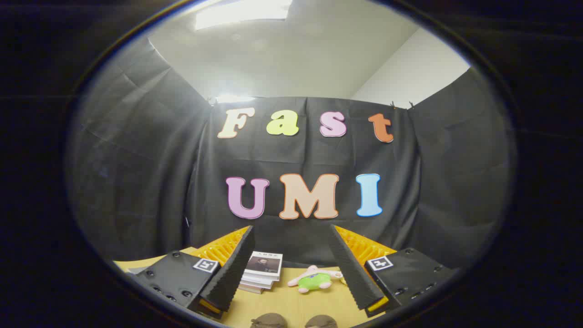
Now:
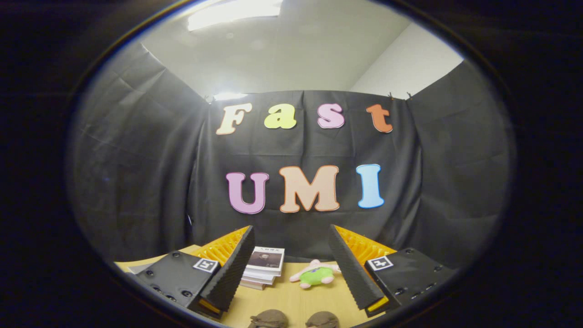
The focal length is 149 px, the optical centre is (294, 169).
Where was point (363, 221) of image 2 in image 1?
[361, 228]
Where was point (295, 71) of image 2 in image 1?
[299, 77]
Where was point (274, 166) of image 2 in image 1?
[275, 172]
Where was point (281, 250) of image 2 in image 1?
[279, 256]
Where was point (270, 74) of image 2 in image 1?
[273, 79]
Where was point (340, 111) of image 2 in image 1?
[342, 119]
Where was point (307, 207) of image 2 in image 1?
[306, 215]
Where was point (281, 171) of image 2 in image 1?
[282, 178]
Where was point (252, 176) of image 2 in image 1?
[252, 181]
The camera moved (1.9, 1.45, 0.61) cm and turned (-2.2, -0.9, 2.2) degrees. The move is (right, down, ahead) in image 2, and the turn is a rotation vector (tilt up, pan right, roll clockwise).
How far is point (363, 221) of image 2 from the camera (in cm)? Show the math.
Match in image 1: (361, 228)
Lens distortion: too large to triangulate
Depth: about 80.2 cm
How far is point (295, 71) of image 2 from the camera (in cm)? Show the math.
Match in image 1: (299, 77)
Lens distortion: too large to triangulate
Depth: about 217.7 cm
